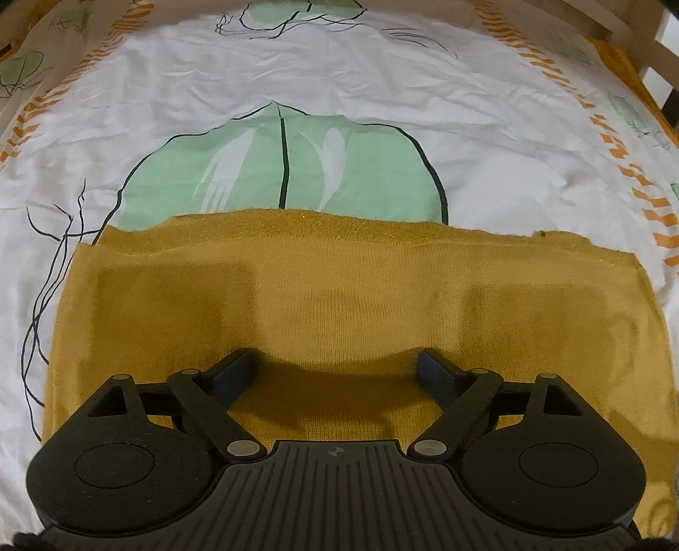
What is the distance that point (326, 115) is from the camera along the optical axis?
0.221 m

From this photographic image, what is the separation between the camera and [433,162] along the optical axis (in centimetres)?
18.5

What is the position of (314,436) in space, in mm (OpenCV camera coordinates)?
(-8, 61, 116)

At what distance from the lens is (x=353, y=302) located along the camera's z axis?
0.136 metres

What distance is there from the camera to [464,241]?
142mm

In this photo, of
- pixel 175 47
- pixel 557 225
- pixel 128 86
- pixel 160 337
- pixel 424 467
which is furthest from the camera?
pixel 175 47

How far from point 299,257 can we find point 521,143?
0.700ft

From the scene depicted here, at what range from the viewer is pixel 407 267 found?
13.8 centimetres

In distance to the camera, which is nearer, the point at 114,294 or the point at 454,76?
the point at 114,294

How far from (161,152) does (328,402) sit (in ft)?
0.656

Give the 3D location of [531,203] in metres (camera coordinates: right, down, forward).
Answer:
(0.134, -0.054, 0.181)

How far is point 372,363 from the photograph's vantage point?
0.418 feet

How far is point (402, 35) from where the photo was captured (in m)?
0.321

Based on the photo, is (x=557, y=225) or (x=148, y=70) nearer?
(x=557, y=225)

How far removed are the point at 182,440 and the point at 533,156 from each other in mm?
276

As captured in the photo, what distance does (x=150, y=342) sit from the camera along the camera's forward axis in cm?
13.0

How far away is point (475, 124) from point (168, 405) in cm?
27.2

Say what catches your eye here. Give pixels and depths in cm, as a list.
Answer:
- mustard-yellow knit garment (339, 296): 13.7 cm
- bed sheet (339, 106): 22.8 cm
